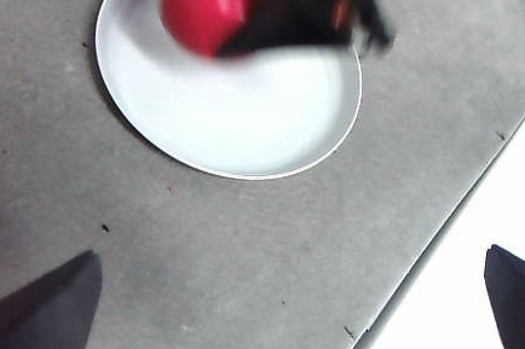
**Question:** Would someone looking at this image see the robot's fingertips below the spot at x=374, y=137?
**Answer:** Yes.

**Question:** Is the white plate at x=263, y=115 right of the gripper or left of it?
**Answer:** Left, judging by the image.

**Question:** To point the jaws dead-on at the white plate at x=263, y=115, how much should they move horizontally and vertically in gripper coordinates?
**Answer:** You'd move 0.9 in left and 2.0 in down.

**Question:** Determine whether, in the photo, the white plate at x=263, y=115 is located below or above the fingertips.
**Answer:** In the photo, the white plate at x=263, y=115 is above the fingertips.

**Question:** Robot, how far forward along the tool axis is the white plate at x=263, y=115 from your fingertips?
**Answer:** Looks like 10.0 in.

